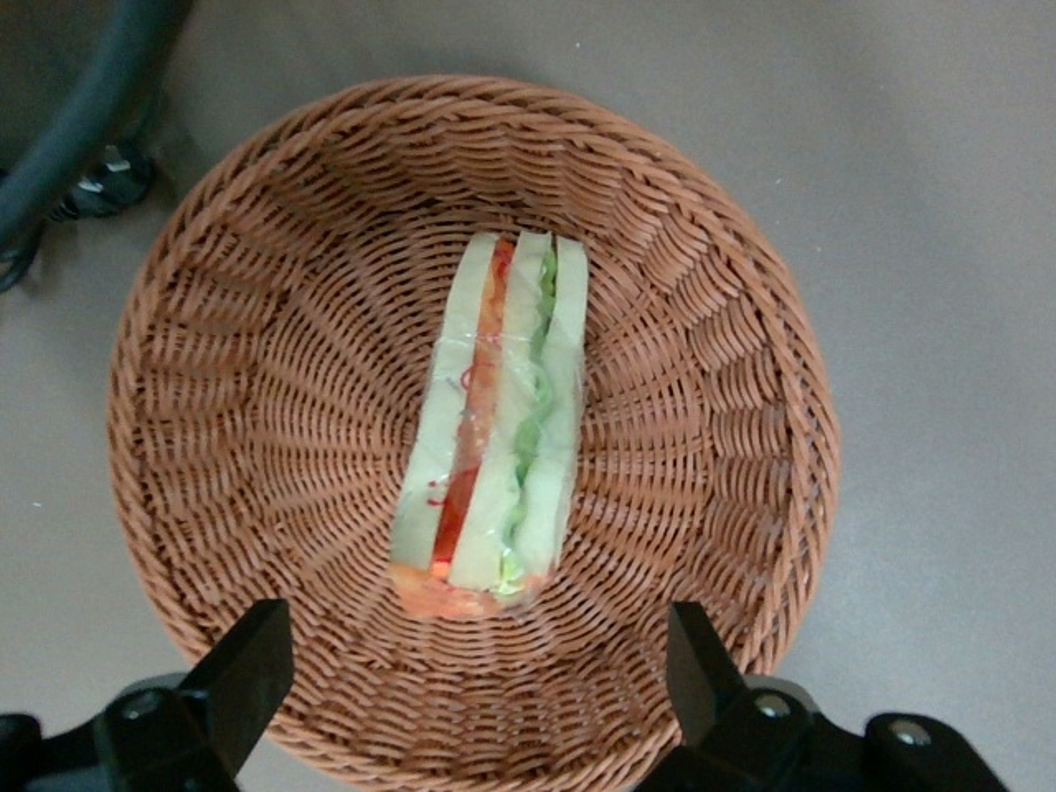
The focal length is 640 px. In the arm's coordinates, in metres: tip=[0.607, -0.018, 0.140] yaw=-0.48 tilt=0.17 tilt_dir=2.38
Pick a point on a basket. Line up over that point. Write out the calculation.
Basket: at (281, 322)
Going straight down, the gripper lands at: (496, 588)
Gap right in the image ≈ -0.125 m
Gap up in the image ≈ 0.076 m
Image right, in the arm's axes = (cos(yaw), sin(yaw)) = (cos(-0.48), sin(-0.48)) = (0.887, -0.462)
Image up, in the arm's axes = (-sin(yaw), cos(yaw)) = (0.462, 0.887)
Move = gap right × image right + gap up × image up = -0.125 × (0.887, -0.462) + 0.076 × (0.462, 0.887) = (-0.076, 0.125) m
Target = tip + move = (0.607, -0.018) + (-0.076, 0.125) = (0.531, 0.107) m
Distance to move = √((-0.076)² + 0.125²) = 0.146 m
Already lined up (within 0.02 m)? 0.146 ≥ 0.02, so no
